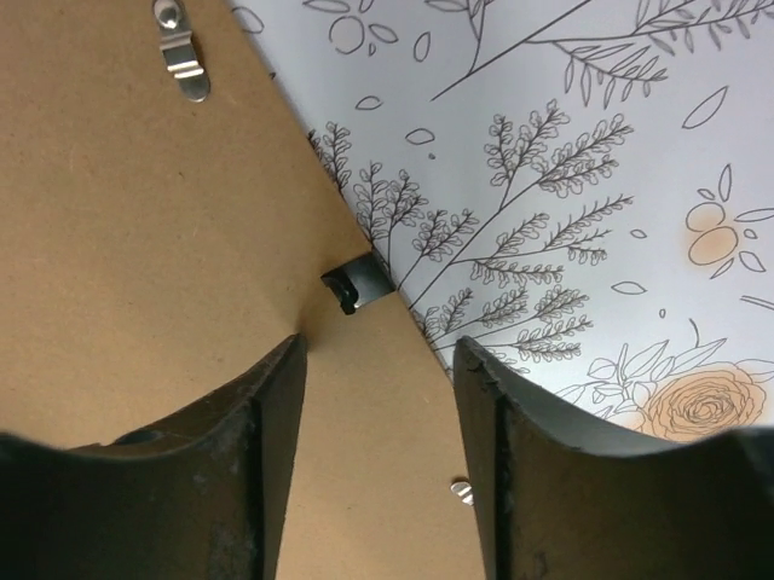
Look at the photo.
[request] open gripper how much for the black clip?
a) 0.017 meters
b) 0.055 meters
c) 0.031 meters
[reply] a
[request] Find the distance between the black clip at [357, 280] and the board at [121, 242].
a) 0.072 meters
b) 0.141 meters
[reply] a
